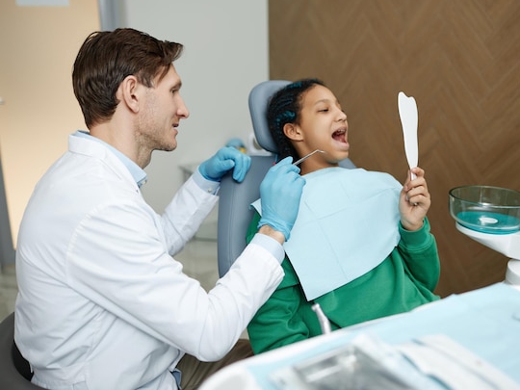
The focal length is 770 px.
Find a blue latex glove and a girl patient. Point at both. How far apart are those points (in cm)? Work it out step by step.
Blue latex glove: pixel (281, 196), depth ~ 187.0 cm
Girl patient: pixel (342, 229), depth ~ 202.9 cm
Offset in the image plane ~ 17.9 cm
Depth offset = 202.9 - 187.0 = 15.9 cm
Total distance = sqrt(offset in the image plane**2 + depth offset**2) = sqrt(17.9**2 + 15.9**2) = 23.9 cm
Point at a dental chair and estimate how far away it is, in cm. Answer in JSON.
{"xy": [248, 186], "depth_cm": 209.9}
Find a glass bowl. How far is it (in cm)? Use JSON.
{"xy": [488, 208], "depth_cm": 202.4}
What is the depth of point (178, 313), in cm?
163.0
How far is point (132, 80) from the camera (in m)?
1.80
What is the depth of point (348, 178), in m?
2.12
